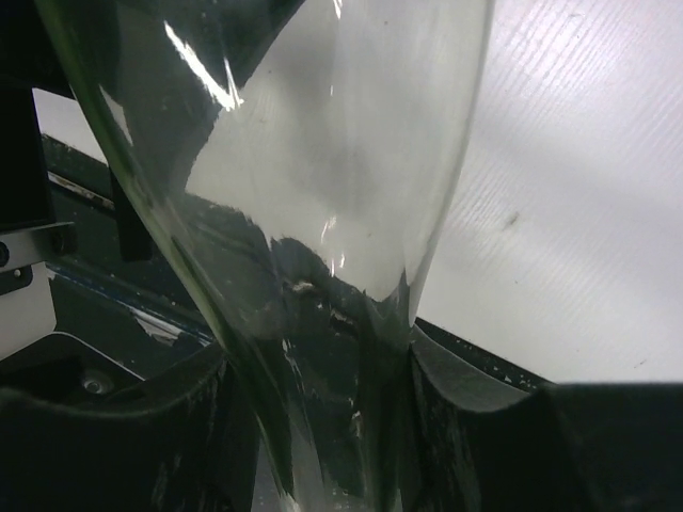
Operator: Give me the depth of point (562,56). Give it in centimetres.
Robot: 20.5 centimetres.
Operator: Give me the depth of point (661,269). Give it in centimetres.
Robot: 24.8 centimetres.
Operator: Give me the depth of point (599,497). Give it in centimetres.
Robot: 2.9 centimetres.
Operator: Give me the depth of point (17,150). Give it in centimetres.
Robot: 11.1 centimetres.
